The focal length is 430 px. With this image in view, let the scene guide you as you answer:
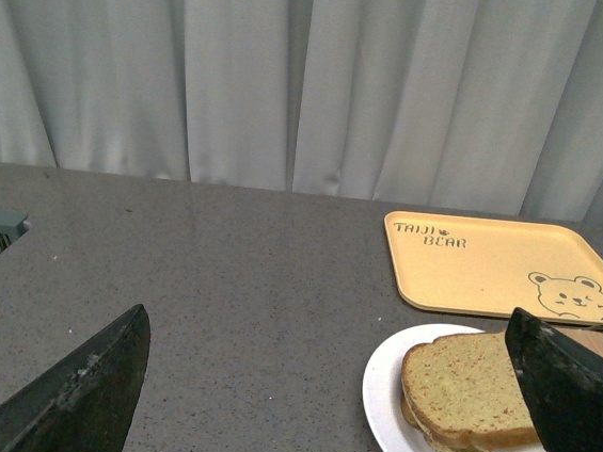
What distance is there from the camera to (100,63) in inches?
27.02

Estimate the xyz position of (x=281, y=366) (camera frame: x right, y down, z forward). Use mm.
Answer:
(-21, 142, 425)

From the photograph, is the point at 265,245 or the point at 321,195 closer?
the point at 265,245

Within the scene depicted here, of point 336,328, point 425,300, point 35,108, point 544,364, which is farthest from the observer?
point 35,108

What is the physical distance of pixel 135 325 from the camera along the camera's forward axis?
88 mm

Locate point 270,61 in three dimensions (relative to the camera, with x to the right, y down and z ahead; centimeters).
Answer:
(-4.7, -24.6, 64.4)

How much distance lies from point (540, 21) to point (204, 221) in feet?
1.78

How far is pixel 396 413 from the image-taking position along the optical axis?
372mm

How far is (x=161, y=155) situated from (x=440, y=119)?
47.2 cm

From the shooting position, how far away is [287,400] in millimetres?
390

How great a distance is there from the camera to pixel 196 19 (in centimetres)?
62.1

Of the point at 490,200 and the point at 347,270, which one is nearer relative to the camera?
the point at 347,270

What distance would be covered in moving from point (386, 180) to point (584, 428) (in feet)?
2.15

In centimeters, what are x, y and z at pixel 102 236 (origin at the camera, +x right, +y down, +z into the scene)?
(-28.7, 1.5, 60.3)

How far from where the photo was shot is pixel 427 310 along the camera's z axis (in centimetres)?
51.6

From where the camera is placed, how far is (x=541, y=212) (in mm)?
749

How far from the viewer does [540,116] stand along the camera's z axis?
648 mm

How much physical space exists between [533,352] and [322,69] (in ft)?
1.98

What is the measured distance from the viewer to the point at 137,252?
1.888ft

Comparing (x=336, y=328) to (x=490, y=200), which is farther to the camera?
(x=490, y=200)

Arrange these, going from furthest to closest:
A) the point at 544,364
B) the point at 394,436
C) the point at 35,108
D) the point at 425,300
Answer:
the point at 35,108, the point at 425,300, the point at 394,436, the point at 544,364

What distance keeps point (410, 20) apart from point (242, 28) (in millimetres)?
236

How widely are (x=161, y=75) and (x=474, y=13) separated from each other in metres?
0.46
